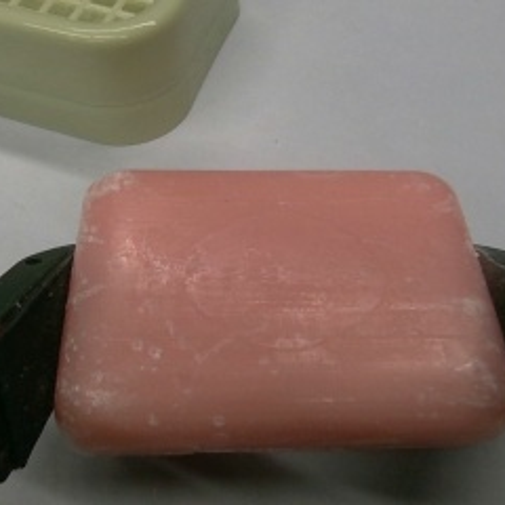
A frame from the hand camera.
Query: To get the pink soap bar at (280, 318) over to the pale green soap dish at (87, 68), would it have to go right or left in the image?
Result: Left
Query: For grasp planning: is the width of the pink soap bar at (280, 318) more than 3 in?
Result: No
Query: To reach the pale green soap dish at (87, 68) in this image, which way should the pink soap bar at (280, 318) go vertically?
Result: Up
